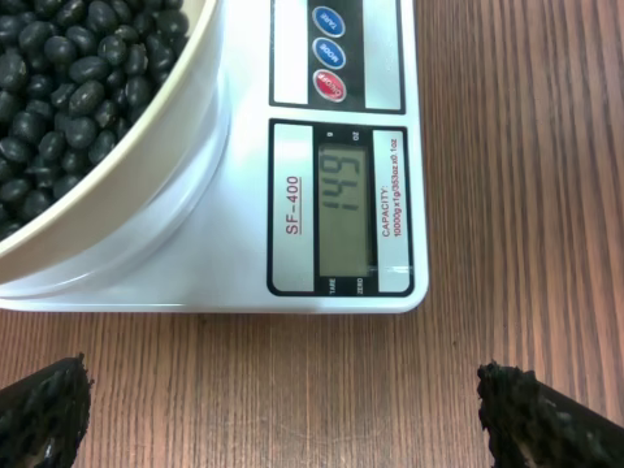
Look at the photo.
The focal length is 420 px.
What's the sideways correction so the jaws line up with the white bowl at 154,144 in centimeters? left: 2.7
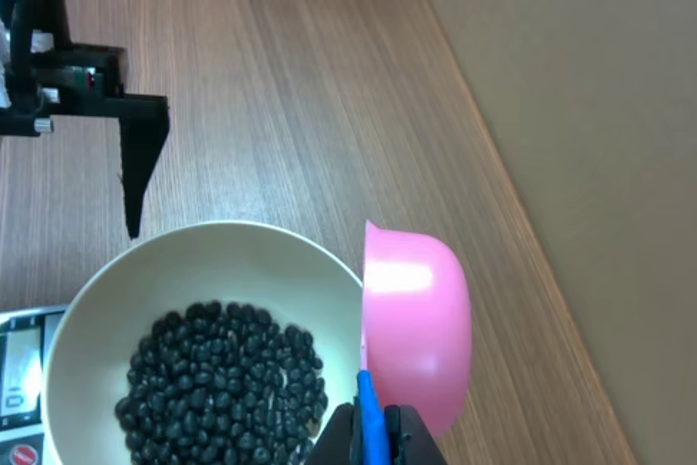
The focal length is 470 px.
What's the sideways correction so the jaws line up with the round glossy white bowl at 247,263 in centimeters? left: 8.3
